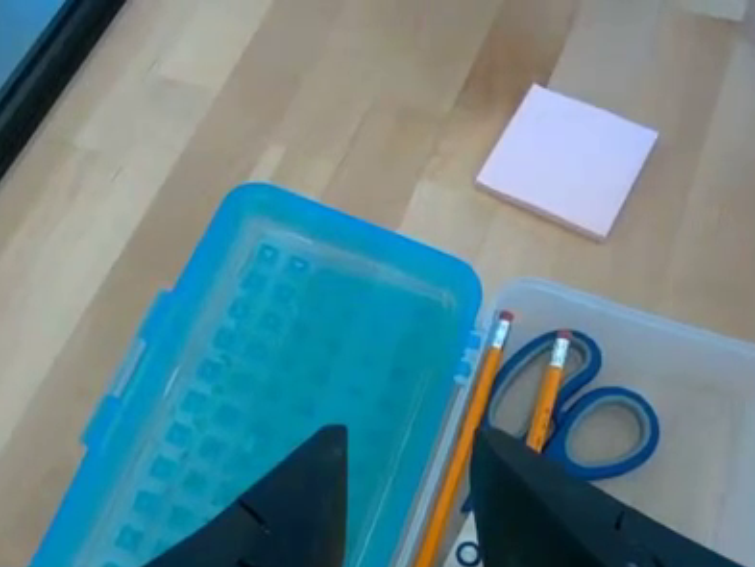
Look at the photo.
Input: Would pulling the blue-handled scissors to the left bring it closer to the centre of the photo?
Output: yes
Input: If this image were split down the middle into two tiles, which tile would lack the blue-handled scissors, right or left?
Output: left
